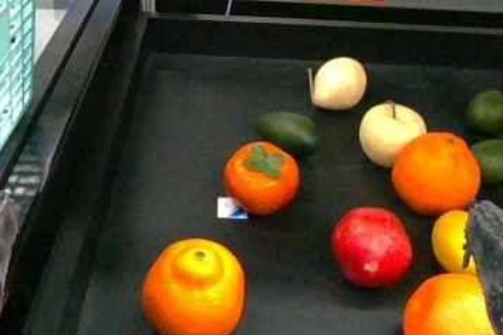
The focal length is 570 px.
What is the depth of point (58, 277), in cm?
49.2
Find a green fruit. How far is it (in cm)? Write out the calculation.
Position in the image: (286, 129)
Endpoints: (261, 115), (317, 146)
Size in pixels = sqrt((317 - 261)^2 + (146 - 115)^2) = 64 px
True size: about 8.7 cm
Distance from the camera = focal length * true size / size in pixels = 570 * 8.7 / 64 = 77.5 cm
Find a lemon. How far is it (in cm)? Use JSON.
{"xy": [448, 236], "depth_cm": 59.1}
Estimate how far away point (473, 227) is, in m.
0.100
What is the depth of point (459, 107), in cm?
88.4
